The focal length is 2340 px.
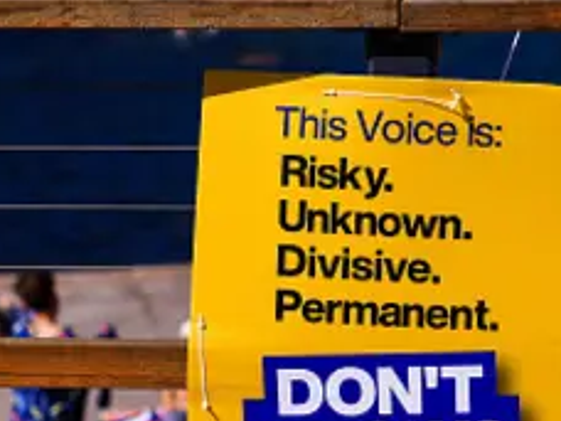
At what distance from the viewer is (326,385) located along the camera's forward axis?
4757 mm

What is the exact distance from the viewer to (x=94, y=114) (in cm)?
2751

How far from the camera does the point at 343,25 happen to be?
4.64 m

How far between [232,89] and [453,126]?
1.49ft

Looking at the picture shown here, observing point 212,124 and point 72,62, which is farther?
point 72,62

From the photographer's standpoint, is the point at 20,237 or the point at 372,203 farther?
the point at 20,237

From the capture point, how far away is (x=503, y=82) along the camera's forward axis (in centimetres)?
461

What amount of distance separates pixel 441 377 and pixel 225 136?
0.66 metres

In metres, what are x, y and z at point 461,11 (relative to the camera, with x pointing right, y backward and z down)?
(0.36, -4.70, -0.40)

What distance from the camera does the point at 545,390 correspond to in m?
4.72

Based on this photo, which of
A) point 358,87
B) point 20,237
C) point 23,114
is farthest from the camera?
point 23,114

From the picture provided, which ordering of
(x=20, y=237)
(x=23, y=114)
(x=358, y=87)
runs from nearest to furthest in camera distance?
(x=358, y=87), (x=20, y=237), (x=23, y=114)

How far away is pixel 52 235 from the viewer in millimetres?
22724

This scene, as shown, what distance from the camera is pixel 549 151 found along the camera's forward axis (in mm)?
4618

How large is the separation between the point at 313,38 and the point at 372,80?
26820 millimetres

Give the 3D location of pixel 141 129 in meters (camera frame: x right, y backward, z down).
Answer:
(-1.62, -27.53, -0.95)

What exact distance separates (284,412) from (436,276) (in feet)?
1.40

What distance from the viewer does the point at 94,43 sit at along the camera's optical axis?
31.9 metres

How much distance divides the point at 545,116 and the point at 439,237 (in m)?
0.32

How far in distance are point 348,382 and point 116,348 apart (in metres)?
0.56

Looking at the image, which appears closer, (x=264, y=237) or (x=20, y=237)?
(x=264, y=237)

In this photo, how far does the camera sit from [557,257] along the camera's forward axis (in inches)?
184

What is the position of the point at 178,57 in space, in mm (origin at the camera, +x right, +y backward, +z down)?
(-1356, -31340, -2030)
